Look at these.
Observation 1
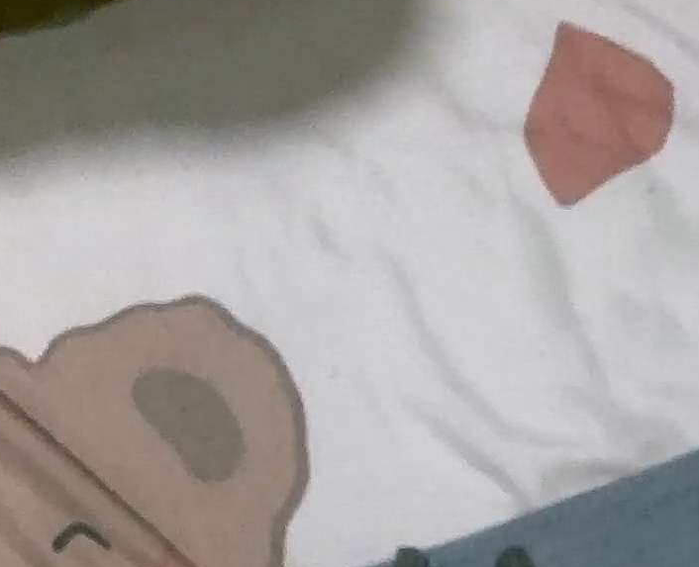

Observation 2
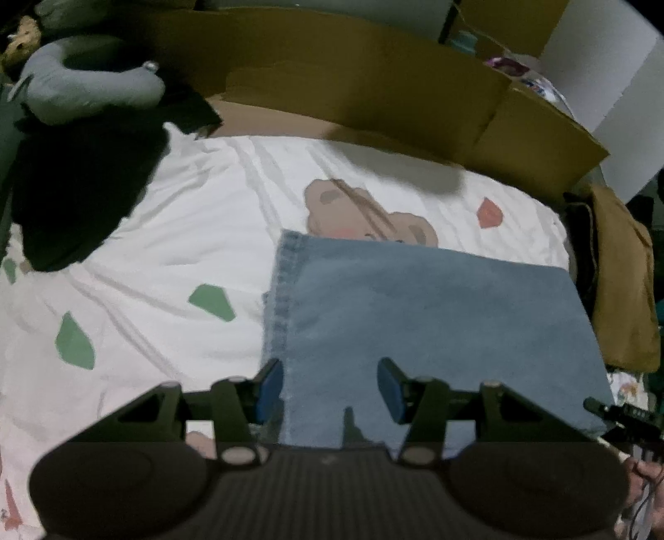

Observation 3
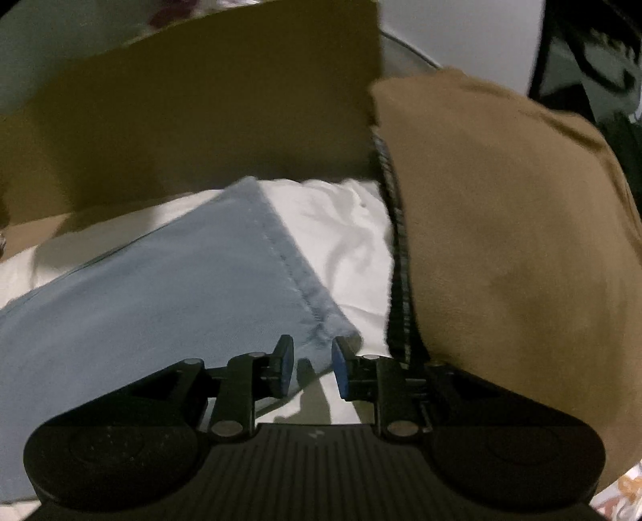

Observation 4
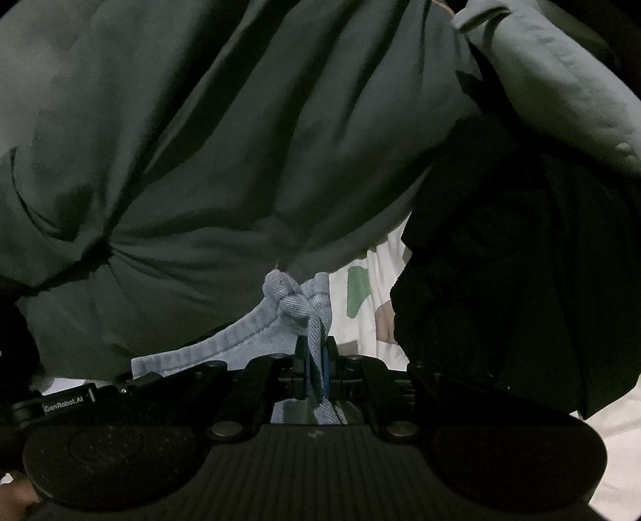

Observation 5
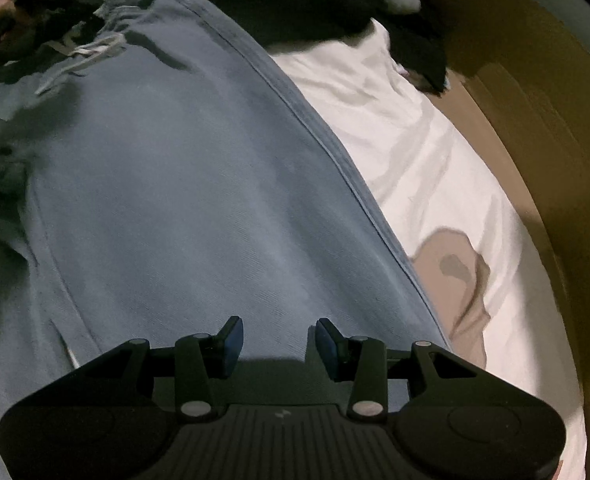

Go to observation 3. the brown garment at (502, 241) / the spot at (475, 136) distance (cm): 7.5
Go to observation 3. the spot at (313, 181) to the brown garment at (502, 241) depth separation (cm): 18.1
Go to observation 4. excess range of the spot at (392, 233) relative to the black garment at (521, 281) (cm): 10.8
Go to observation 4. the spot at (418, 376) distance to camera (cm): 8.0
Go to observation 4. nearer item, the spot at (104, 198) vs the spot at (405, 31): spot at (405, 31)
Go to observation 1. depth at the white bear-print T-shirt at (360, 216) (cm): 22.1
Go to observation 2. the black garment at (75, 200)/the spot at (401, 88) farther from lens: spot at (401, 88)
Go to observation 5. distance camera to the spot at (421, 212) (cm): 22.5
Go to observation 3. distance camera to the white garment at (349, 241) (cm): 25.3
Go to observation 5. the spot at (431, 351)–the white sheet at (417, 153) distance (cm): 21.7
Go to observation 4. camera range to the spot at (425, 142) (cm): 20.4
